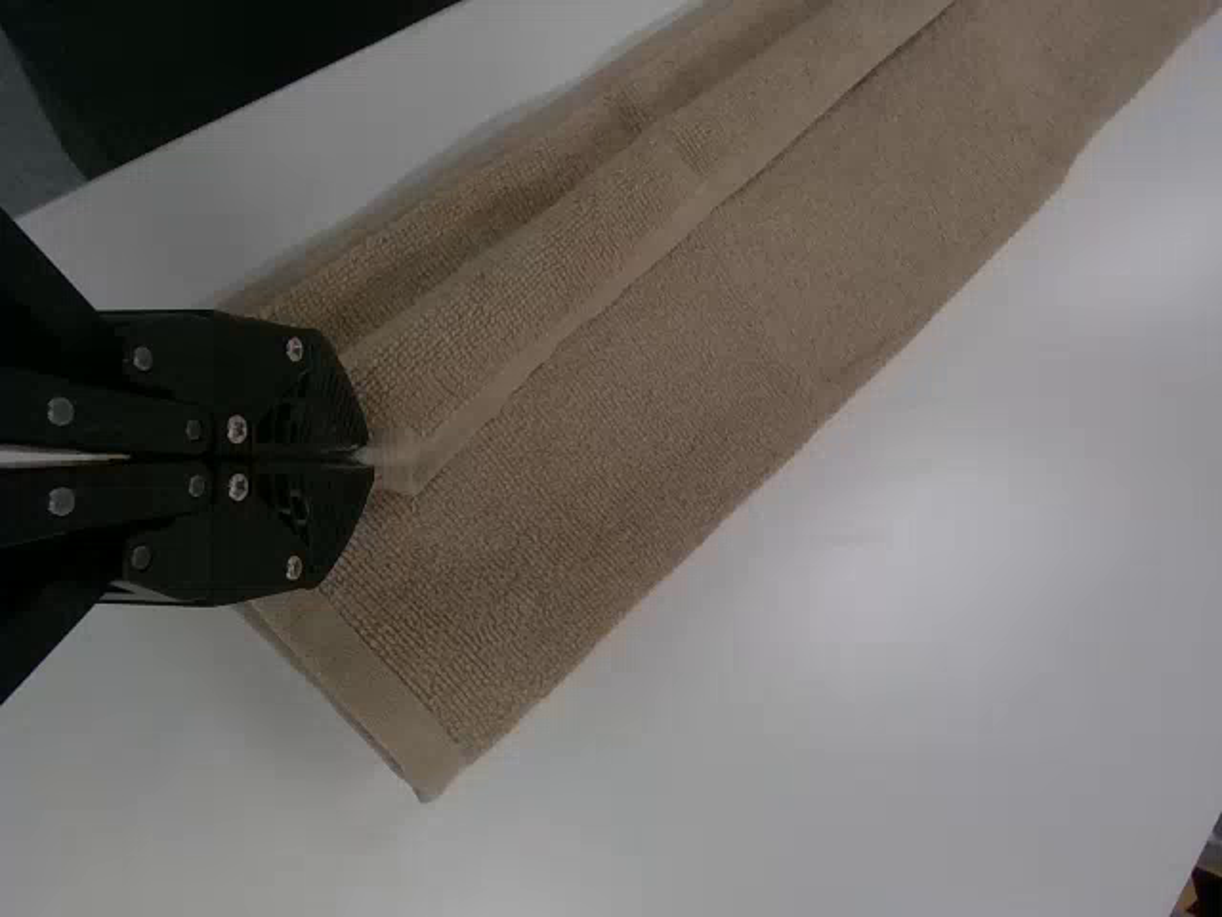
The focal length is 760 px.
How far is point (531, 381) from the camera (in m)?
0.254
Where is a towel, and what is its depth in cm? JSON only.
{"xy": [671, 421], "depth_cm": 27.9}
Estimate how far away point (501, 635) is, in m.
0.246
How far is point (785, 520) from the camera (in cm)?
30.5
